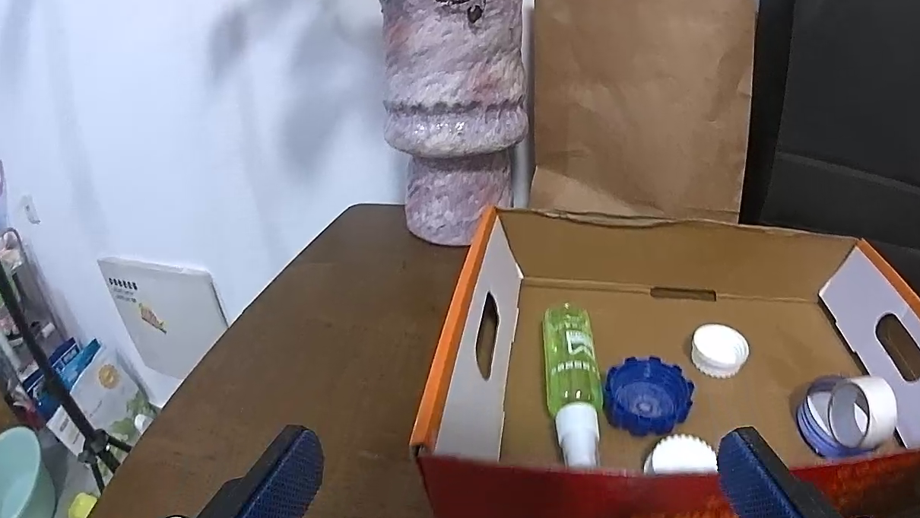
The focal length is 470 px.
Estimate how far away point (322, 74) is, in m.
0.469
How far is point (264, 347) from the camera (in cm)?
31.3
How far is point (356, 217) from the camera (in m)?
0.495
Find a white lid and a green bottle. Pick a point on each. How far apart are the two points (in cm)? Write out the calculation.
White lid: at (718, 346), depth ≈ 29.6 cm
Green bottle: at (574, 380), depth ≈ 25.3 cm
Difference in the image plane ≈ 10.5 cm
Depth difference = 29.6 - 25.3 = 4.3 cm
Distance = √(difference in the image plane² + depth difference²) = √(10.5² + 4.3²) = 11.3 cm
